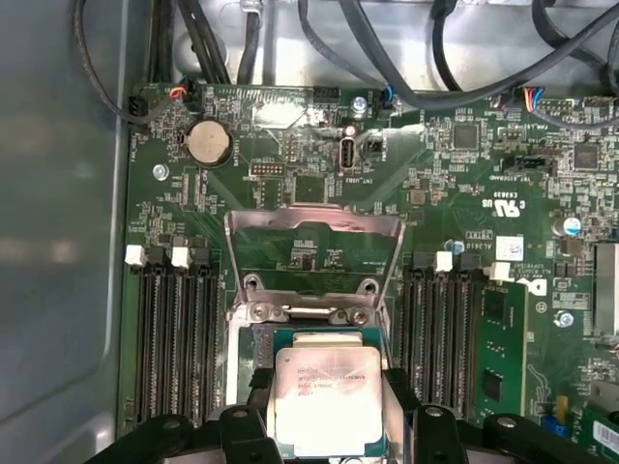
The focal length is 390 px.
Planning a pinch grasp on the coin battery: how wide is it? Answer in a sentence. To grasp the coin battery, the gripper must open about 2.3cm.
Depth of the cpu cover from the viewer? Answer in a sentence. The camera is separated from the cpu cover by 18.4cm.
